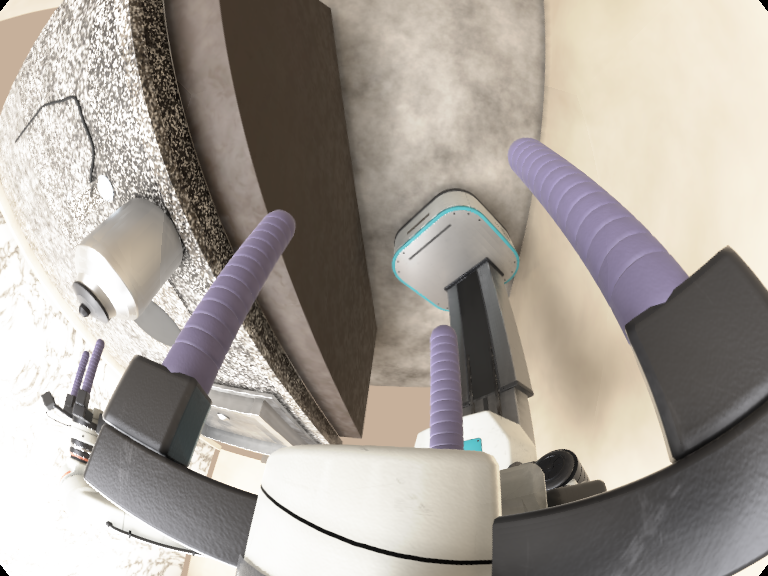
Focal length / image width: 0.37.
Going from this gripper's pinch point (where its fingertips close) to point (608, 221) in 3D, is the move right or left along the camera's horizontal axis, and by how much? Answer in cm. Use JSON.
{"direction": "right", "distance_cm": 3.0}

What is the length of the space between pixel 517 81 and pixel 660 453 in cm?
134.2

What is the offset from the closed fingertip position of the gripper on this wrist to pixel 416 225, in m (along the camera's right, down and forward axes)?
(0.127, -0.251, 1.081)

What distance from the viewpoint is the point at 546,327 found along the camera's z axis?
3.639 feet

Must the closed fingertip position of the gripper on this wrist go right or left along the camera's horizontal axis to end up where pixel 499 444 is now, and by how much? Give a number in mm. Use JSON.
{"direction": "right", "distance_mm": 232}

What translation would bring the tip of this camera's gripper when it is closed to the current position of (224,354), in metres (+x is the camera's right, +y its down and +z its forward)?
(-0.065, 0.043, -0.061)

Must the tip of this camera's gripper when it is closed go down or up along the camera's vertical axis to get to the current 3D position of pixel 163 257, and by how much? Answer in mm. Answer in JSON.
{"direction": "up", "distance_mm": 34}

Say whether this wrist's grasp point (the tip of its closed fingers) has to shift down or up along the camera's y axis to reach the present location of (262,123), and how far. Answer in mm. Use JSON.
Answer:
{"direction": "up", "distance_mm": 309}

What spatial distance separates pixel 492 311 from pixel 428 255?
14.92 inches

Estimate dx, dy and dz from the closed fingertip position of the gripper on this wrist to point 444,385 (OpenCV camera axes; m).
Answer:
(0.016, 0.073, 0.001)

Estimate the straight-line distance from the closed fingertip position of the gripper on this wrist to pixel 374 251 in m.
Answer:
1.428

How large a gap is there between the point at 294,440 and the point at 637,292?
130.1 centimetres

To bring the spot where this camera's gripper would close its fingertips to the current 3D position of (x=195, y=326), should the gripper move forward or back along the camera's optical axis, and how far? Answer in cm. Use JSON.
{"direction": "back", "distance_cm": 6.6}

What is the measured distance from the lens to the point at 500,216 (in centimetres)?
132.6

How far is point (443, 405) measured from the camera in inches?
5.16

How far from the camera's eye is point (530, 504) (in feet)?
0.134

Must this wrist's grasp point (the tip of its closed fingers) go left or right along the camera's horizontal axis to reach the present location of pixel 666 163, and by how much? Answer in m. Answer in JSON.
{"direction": "right", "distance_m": 0.603}

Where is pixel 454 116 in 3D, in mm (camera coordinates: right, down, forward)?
(298, -725, 1031)

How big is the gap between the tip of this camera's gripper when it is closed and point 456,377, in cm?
7.4

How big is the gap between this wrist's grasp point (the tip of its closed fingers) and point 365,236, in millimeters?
1382
